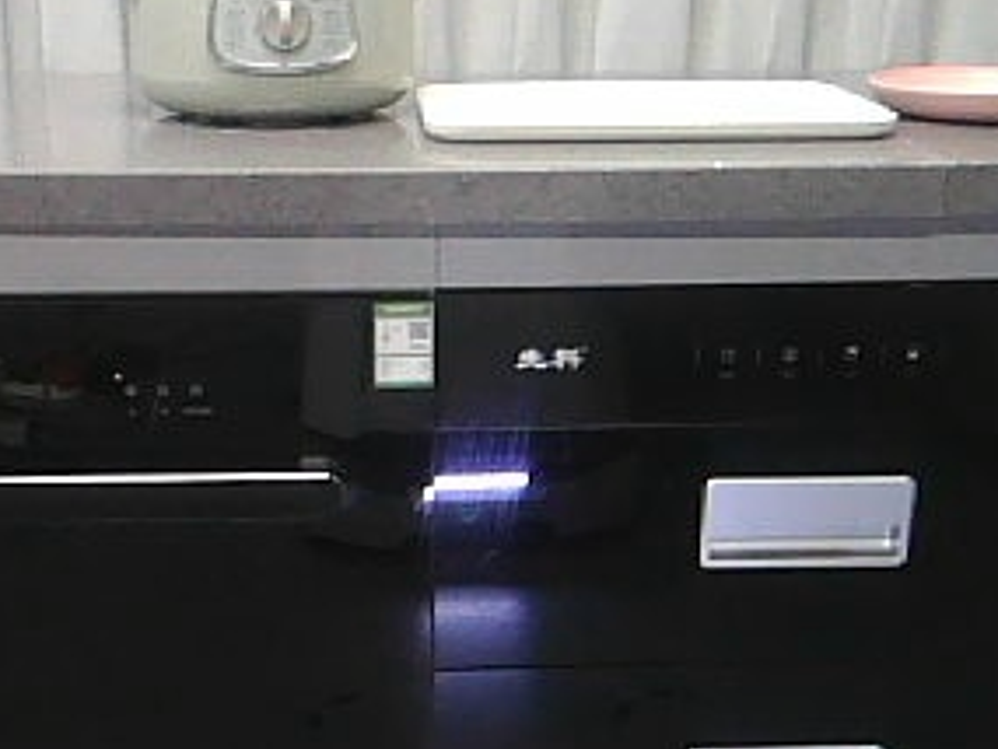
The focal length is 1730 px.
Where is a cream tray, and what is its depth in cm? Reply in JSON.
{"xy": [653, 106], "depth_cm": 151.1}
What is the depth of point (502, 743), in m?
1.423
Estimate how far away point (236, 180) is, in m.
1.243
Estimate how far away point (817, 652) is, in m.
1.407
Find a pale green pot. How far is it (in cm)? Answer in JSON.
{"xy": [271, 29], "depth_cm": 138.6}
